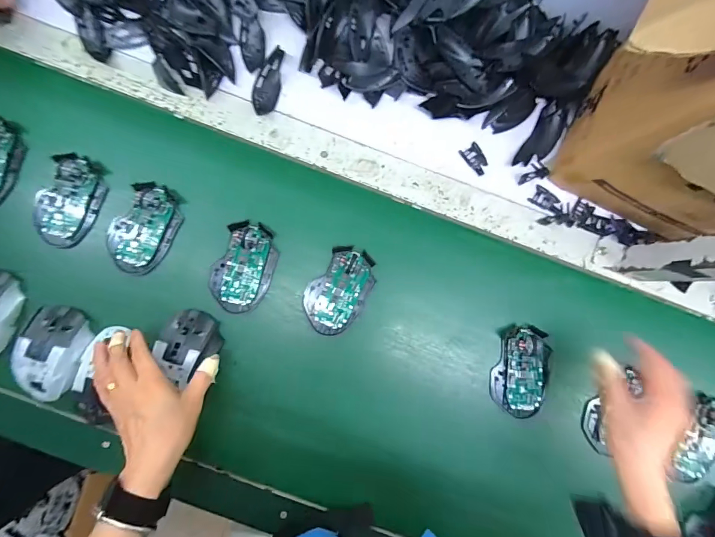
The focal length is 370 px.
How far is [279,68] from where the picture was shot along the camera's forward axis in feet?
1.57

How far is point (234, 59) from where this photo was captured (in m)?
0.48

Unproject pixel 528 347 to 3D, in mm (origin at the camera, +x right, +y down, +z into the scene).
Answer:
(213, 98, 456)

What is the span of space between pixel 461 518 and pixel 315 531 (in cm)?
20.6

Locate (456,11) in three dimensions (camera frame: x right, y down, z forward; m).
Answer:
(0.120, -0.312, 0.445)

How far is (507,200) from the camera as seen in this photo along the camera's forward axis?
1.612 ft

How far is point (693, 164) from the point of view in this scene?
304mm

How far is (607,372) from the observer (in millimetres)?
386

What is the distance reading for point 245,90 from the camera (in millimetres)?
481

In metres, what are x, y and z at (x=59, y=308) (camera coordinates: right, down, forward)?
(-0.364, 0.049, 0.448)

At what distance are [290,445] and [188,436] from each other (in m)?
0.15

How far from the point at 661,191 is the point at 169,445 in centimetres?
57.2

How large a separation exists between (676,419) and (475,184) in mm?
334

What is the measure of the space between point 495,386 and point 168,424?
0.38 m

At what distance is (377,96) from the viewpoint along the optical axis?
48.6cm

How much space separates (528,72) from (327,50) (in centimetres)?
26.0

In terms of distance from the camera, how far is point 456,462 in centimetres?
51.9

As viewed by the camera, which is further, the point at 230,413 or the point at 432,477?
the point at 432,477

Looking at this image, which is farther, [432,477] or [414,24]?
[432,477]

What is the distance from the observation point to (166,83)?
477 mm
